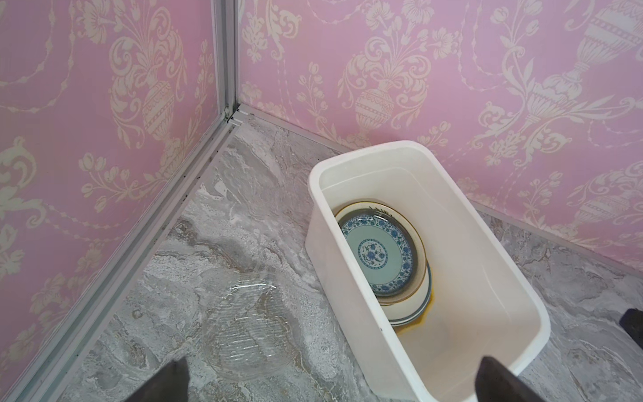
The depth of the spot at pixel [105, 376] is 39.3 cm.
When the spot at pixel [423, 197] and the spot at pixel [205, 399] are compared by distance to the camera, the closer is the spot at pixel [205, 399].
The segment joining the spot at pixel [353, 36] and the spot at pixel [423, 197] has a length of 30.2 cm.
